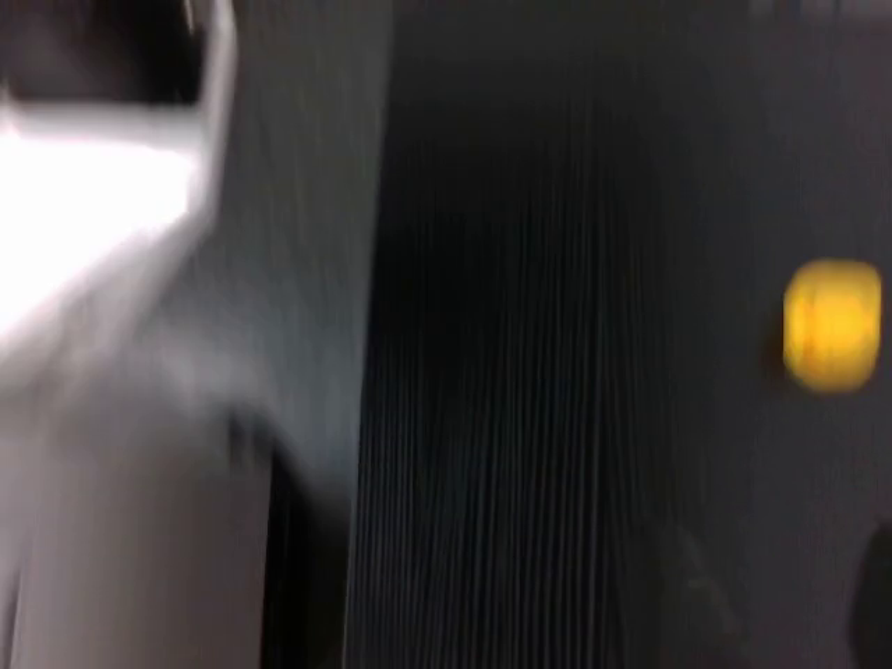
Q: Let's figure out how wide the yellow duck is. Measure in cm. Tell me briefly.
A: Approximately 5.2 centimeters.
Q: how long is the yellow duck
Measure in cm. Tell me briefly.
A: I'd guess 7.7 centimeters.
